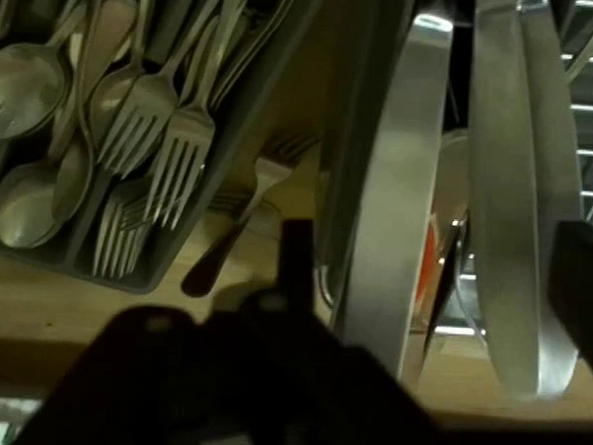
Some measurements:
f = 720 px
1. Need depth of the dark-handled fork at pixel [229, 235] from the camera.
Maybe 517 millimetres.
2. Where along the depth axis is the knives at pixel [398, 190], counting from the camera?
I'd say 263 millimetres.
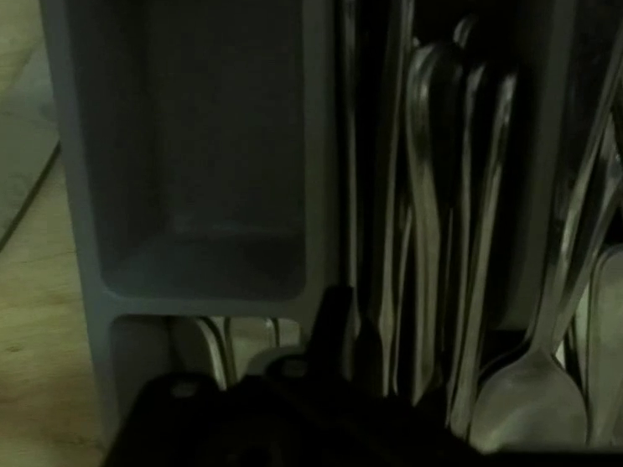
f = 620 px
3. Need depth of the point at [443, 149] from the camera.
Maybe 182 millimetres.
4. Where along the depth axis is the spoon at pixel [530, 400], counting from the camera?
I'd say 208 millimetres.
